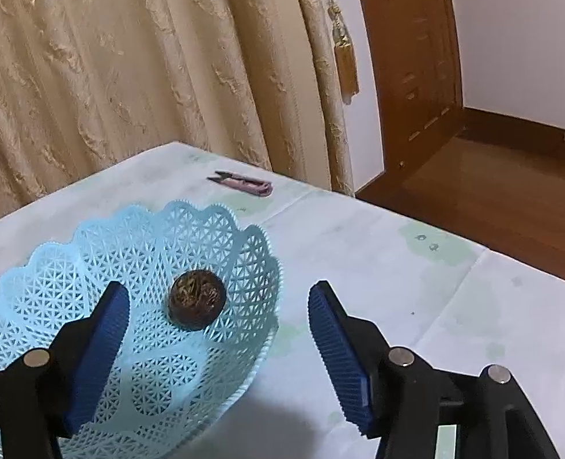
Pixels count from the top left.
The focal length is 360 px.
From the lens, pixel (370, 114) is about 136.7 cm away.
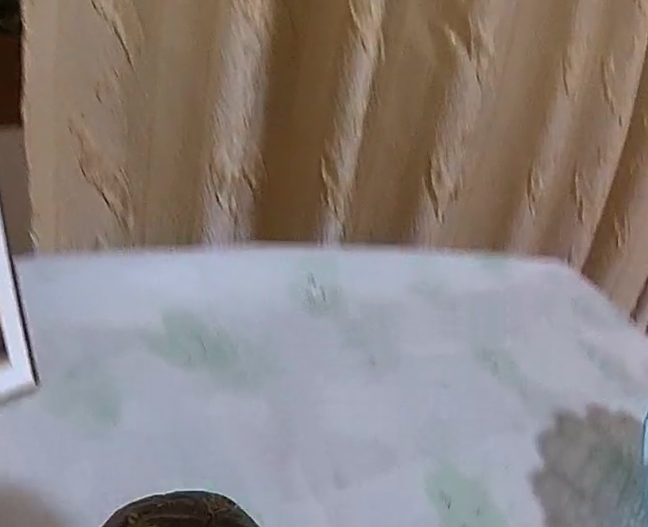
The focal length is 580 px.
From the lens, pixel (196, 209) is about 60.1 cm away.
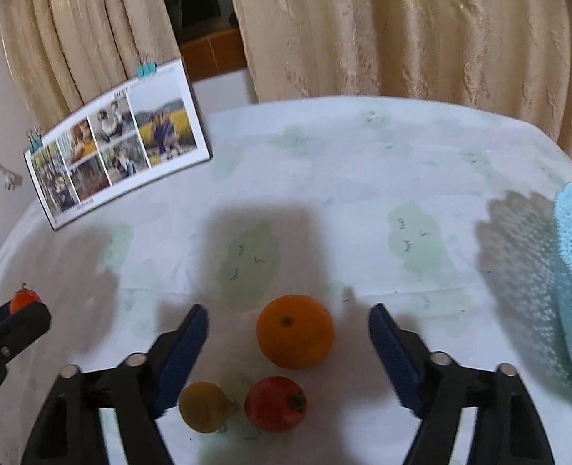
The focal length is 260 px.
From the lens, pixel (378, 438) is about 8.9 cm away.
